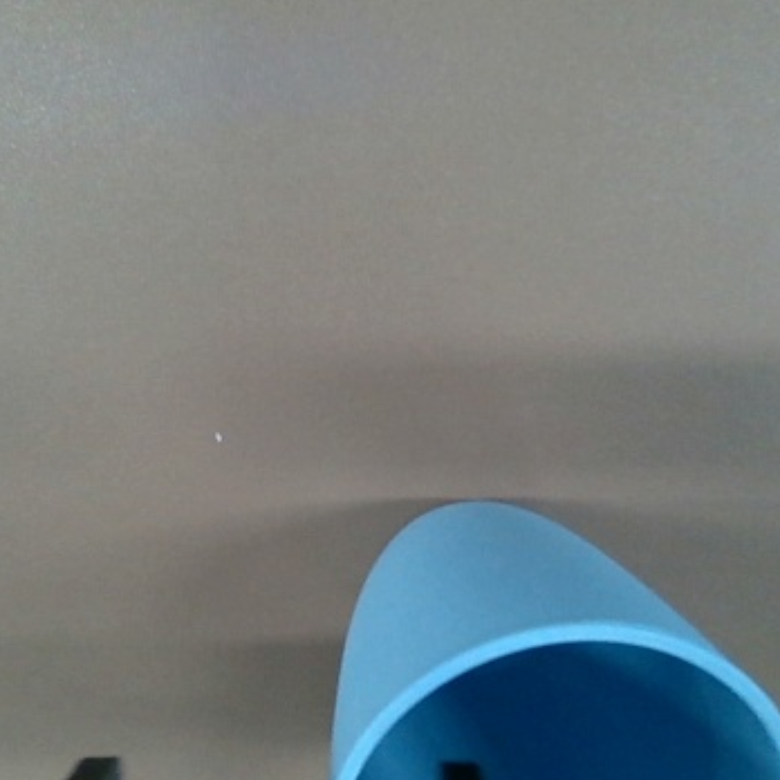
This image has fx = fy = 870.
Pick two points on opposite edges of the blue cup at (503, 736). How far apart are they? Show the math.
Physical size ~ 6.5 cm
Opposite edges: (333, 773), (752, 683)
Size in pixels = sqrt((752 - 333)**2 + (773 - 683)**2) = 429 px
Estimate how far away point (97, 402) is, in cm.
22.1
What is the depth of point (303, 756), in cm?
25.2
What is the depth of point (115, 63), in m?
0.199
